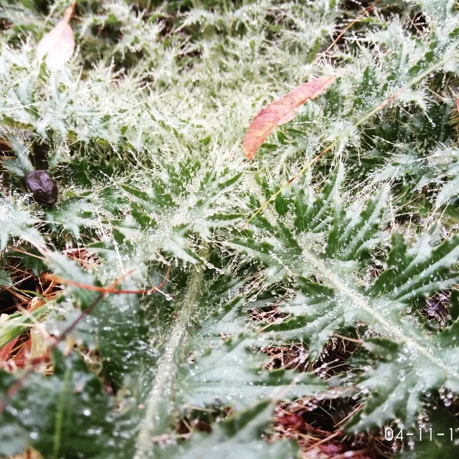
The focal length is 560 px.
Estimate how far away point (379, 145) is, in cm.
23.3
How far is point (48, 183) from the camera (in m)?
0.227
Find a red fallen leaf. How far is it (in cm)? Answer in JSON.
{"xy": [280, 113], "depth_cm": 24.1}
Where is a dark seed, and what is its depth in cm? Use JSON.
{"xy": [41, 186], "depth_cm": 22.6}
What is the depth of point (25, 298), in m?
0.221
